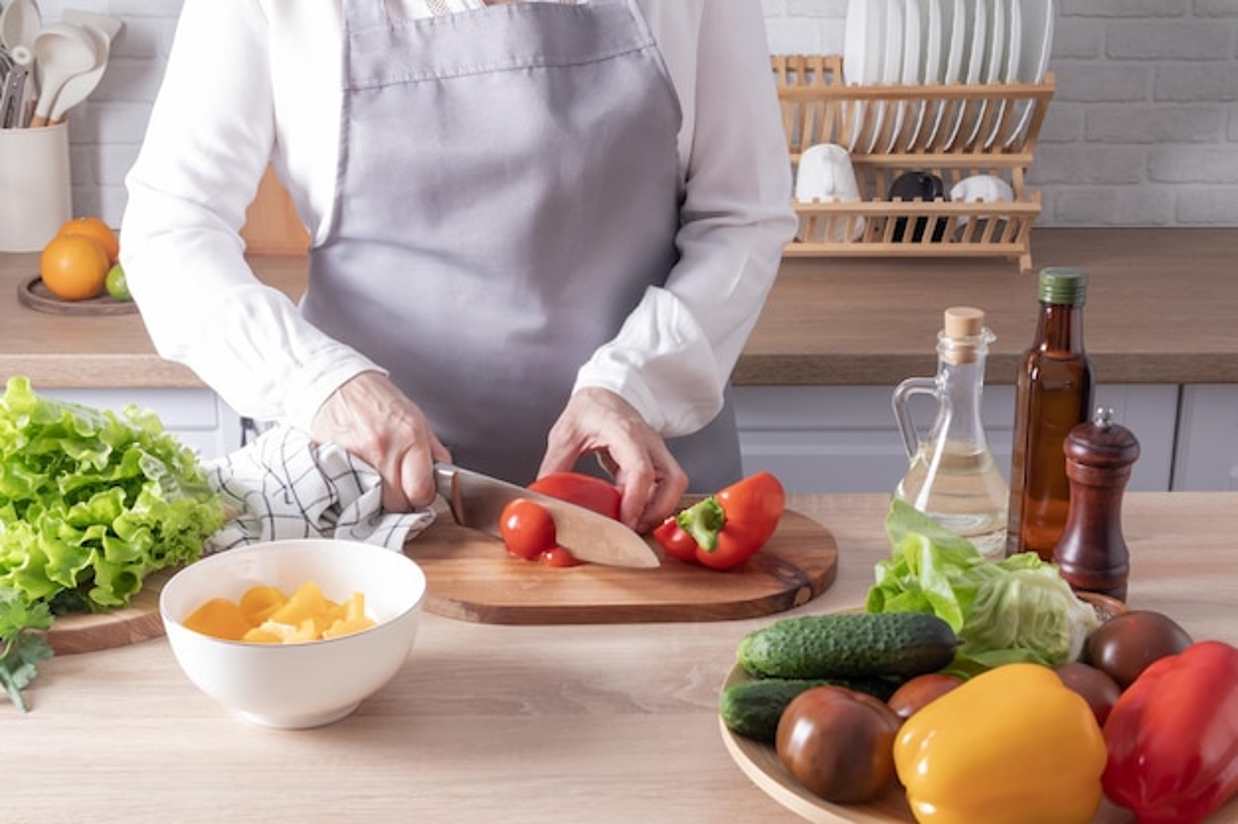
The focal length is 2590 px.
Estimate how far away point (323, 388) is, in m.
2.184
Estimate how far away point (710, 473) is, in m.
2.524
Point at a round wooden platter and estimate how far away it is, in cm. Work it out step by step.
Location: (619, 591)
Opposite edges: (430, 583), (833, 579)
Span in the image = √((833 - 430)² + (583 - 579)²) = 403 px
True span ≈ 31.7 cm
Depth = focal length × true span / span in the image = 2590 × 31.7 / 403 = 203.7 cm
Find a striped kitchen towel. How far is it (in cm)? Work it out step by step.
Location: (303, 494)
Opposite edges: (208, 479), (434, 516)
Span in the image = √((434 - 208)² + (516 - 479)²) = 229 px
True span ≈ 18.8 cm
Depth = focal length × true span / span in the image = 2590 × 18.8 / 229 = 212.6 cm
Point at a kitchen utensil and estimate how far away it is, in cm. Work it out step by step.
Location: (566, 516)
Opposite edges: (436, 481), (659, 562)
Span in the image = √((659 - 436)² + (562 - 481)²) = 237 px
True span ≈ 18.9 cm
Depth = focal length × true span / span in the image = 2590 × 18.9 / 237 = 206.5 cm
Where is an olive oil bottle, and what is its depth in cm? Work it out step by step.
Location: (1049, 413)
Opposite edges: (1031, 550), (1066, 269)
Span in the image = √((1066 - 1031)² + (550 - 269)²) = 283 px
True span ≈ 22.1 cm
Depth = focal length × true span / span in the image = 2590 × 22.1 / 283 = 202.3 cm
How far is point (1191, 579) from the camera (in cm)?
208.5
